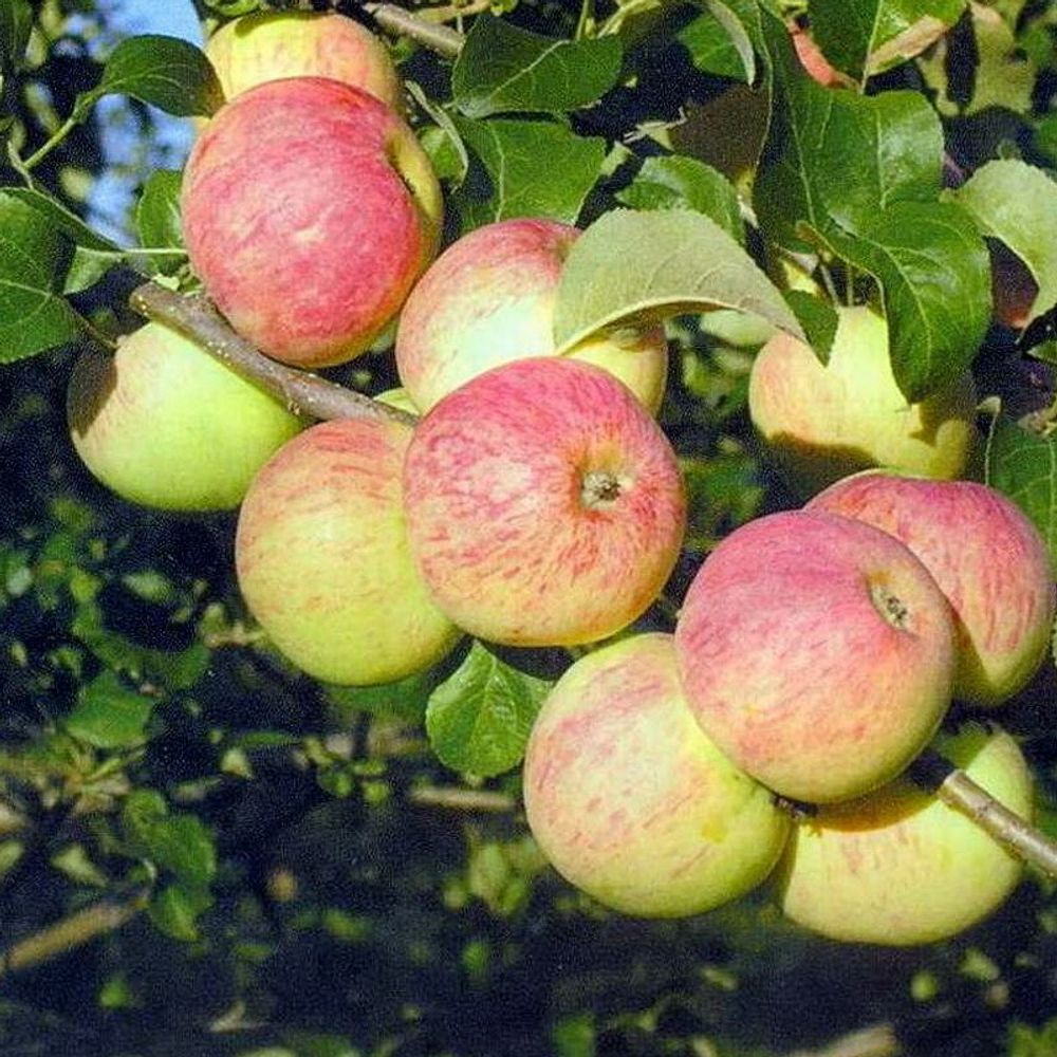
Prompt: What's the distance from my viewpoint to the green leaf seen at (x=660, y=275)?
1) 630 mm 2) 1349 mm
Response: 1)

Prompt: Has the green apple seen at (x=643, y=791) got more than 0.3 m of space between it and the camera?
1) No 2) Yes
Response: 2)

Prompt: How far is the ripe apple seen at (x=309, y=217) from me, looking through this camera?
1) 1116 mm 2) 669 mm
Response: 2)

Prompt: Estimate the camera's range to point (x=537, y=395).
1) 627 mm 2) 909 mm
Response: 1)

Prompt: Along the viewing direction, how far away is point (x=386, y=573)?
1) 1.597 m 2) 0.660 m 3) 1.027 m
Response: 2)

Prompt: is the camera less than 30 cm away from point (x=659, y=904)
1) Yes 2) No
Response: 2)

